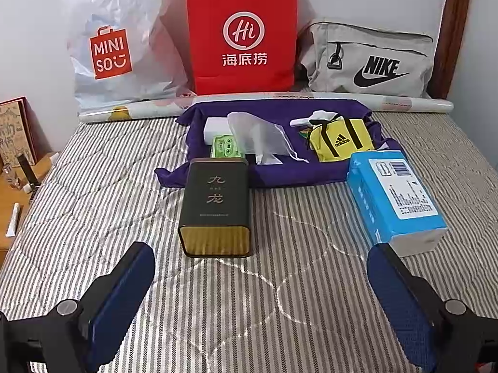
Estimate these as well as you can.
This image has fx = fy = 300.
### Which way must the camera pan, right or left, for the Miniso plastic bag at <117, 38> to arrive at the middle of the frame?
left

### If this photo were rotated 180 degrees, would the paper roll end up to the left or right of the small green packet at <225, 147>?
left

